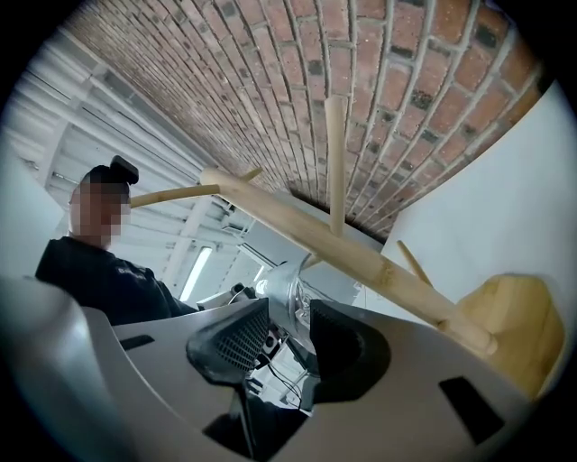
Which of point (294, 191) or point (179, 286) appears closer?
point (294, 191)

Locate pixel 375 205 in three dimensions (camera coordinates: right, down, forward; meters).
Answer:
(0.424, -0.134, 0.591)

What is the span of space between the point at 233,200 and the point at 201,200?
87.76 inches

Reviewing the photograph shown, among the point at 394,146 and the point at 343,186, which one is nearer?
the point at 343,186

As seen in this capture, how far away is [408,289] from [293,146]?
0.64 metres

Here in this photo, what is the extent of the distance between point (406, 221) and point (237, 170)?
1555 mm

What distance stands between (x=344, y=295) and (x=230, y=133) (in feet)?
4.04

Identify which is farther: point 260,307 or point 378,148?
point 378,148

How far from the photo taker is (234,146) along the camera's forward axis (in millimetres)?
842

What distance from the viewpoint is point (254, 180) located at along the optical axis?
1465 millimetres

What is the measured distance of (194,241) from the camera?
2198 millimetres

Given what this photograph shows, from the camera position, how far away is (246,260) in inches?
164.23

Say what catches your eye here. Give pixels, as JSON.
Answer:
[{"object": "clear cup", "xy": [286, 297]}]

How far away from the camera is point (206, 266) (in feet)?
9.37

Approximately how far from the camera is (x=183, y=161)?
1095mm

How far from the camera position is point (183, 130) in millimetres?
953

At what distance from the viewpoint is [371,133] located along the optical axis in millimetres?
287

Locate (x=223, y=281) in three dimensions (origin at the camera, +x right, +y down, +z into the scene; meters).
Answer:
(-1.945, 1.468, 3.719)
